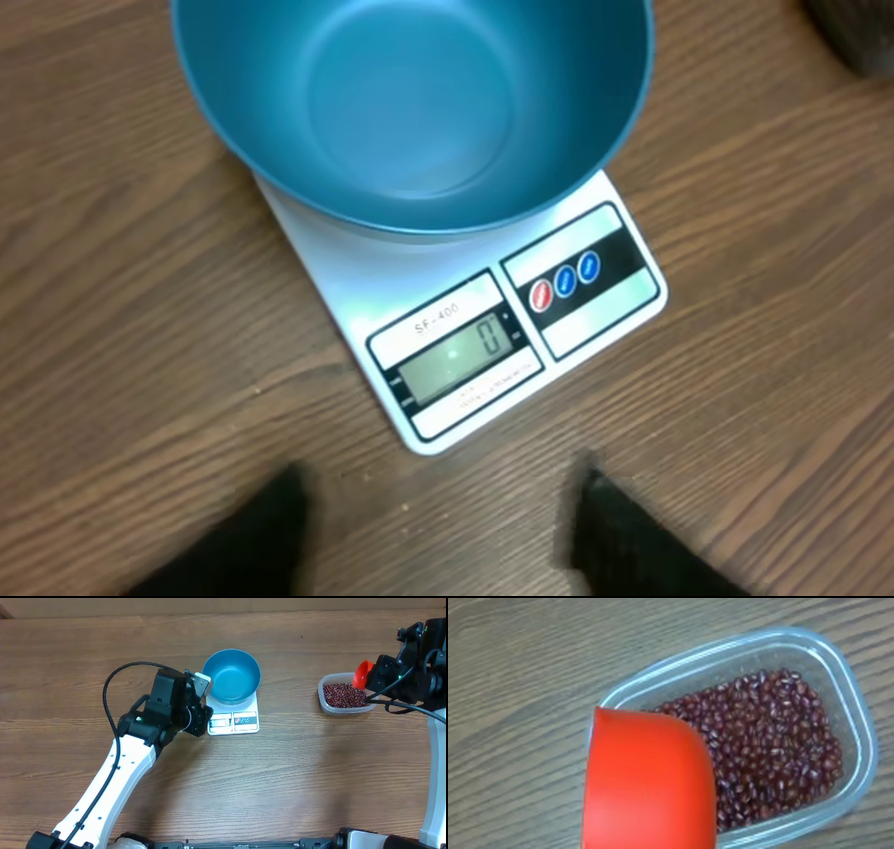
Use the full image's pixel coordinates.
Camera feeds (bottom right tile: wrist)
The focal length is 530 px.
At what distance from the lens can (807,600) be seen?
39.9 cm

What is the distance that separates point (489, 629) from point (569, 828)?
0.585 ft

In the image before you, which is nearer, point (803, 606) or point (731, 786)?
point (731, 786)

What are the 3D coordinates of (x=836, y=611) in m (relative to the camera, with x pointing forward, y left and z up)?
(0.395, -0.112, 0.076)

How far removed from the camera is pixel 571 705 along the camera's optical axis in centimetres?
40.4

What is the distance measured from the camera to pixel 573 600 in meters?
0.422

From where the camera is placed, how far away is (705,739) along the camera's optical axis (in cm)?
34.9

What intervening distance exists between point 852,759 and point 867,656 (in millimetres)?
103

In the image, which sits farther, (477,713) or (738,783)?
(477,713)

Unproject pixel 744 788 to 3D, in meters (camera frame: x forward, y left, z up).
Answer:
(0.338, -0.045, -0.041)

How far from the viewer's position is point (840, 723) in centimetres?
32.7

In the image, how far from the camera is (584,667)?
1.342ft

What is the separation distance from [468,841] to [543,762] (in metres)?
0.088

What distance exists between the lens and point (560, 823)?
0.385 meters

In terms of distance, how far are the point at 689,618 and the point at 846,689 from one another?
0.459ft

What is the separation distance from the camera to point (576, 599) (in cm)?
42.1

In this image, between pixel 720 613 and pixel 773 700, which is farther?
pixel 720 613
